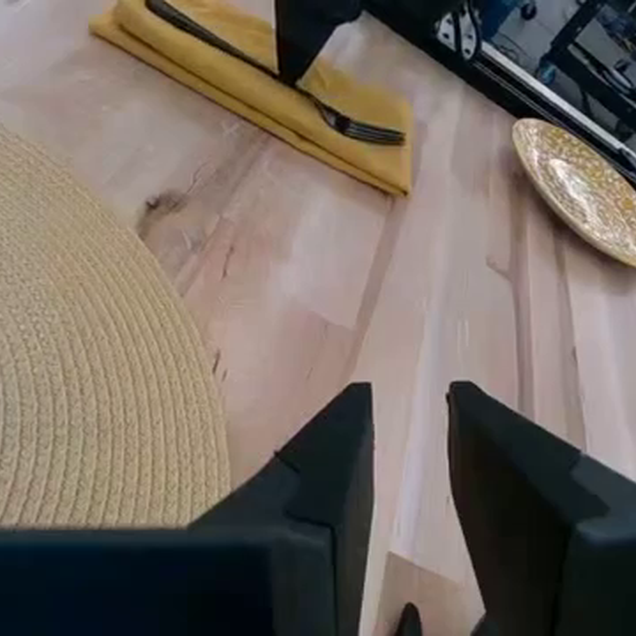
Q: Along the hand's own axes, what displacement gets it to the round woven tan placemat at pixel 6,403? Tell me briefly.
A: You'd move 13.3 cm left, 4.3 cm down and 7.9 cm forward.
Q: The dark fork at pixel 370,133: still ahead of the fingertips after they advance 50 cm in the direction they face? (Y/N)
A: N
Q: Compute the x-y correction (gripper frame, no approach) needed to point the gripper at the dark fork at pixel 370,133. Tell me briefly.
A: Go 0.1 cm right and 3.5 cm up.
